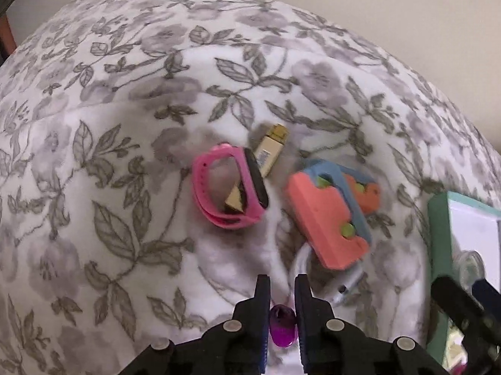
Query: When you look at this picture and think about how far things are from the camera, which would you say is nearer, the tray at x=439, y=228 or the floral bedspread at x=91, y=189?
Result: floral bedspread
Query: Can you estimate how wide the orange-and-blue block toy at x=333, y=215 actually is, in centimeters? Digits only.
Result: 5.2
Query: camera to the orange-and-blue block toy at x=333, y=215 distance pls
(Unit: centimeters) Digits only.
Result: 14.6
